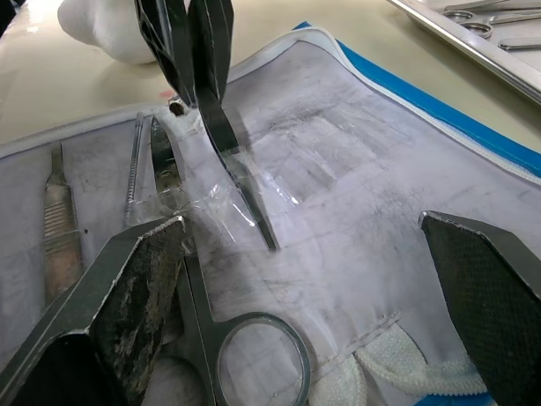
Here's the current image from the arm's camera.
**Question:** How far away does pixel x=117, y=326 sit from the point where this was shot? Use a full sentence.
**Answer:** The estimated depth of pixel x=117, y=326 from the camera is 0.060 meters.

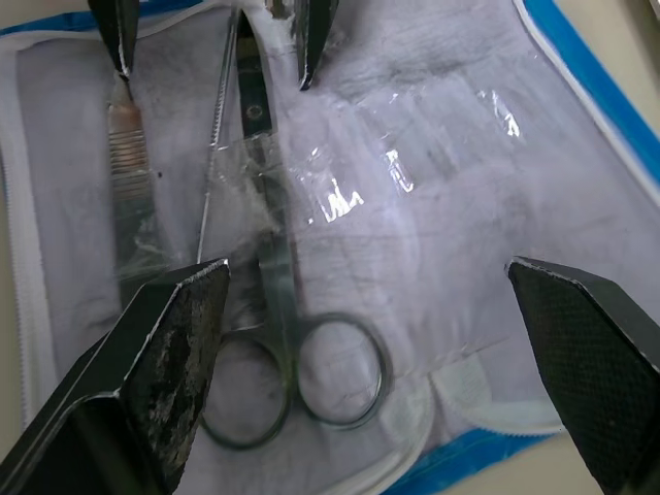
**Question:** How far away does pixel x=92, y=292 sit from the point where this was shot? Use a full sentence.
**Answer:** The estimated depth of pixel x=92, y=292 from the camera is 0.099 meters.

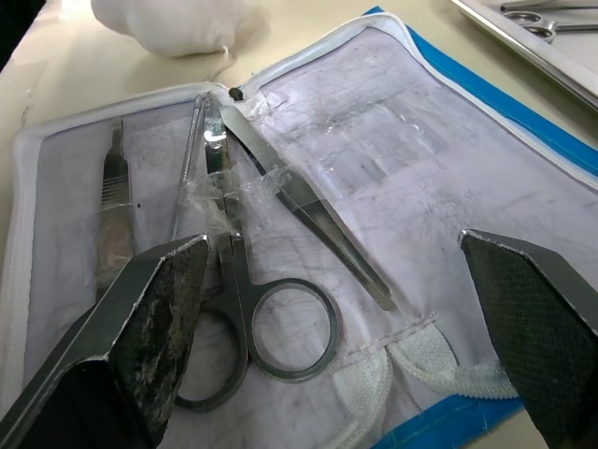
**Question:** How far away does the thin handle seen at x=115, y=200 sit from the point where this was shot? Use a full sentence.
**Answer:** The estimated depth of the thin handle seen at x=115, y=200 from the camera is 0.117 meters.

